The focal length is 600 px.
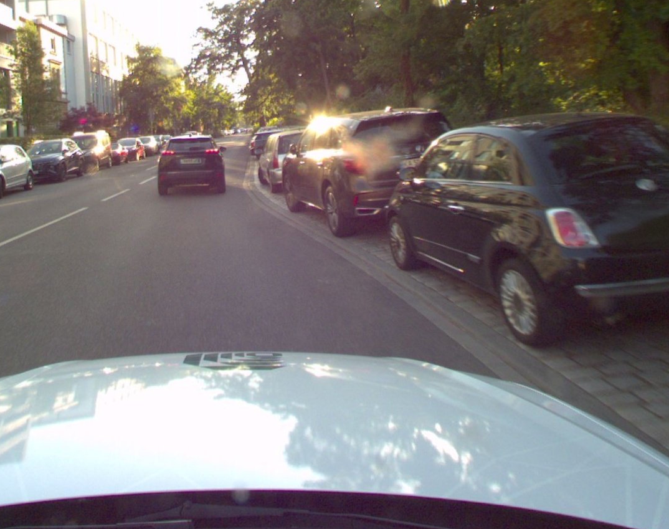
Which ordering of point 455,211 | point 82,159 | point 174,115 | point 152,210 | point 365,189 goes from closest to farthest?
1. point 455,211
2. point 365,189
3. point 152,210
4. point 82,159
5. point 174,115

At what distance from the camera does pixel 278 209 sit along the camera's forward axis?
11942 millimetres

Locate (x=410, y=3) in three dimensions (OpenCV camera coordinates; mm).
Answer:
(2117, -7047, 16230)

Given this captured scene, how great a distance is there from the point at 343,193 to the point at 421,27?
876cm

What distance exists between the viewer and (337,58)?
35.0 metres

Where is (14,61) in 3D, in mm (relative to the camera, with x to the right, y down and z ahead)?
(-23575, -14200, 39434)

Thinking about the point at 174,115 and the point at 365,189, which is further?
the point at 174,115

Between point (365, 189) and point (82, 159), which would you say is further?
point (82, 159)

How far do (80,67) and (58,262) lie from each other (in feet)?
199

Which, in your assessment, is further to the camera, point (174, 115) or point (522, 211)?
point (174, 115)

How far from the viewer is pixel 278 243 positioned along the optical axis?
8374mm

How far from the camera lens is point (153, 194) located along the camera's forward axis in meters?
15.6

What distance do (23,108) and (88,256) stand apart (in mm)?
35733

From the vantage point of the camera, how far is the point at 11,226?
10410 millimetres

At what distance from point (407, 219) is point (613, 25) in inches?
265

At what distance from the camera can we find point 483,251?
4929mm

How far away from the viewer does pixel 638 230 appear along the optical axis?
415 centimetres

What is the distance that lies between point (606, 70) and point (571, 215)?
7.11 m

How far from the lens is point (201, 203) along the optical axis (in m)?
13.4

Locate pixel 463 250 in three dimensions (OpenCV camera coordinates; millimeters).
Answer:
(979, -141, 5173)

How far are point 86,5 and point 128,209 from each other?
56744 mm

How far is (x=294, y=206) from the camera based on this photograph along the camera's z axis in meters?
11.3

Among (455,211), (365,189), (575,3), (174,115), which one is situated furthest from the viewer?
(174,115)
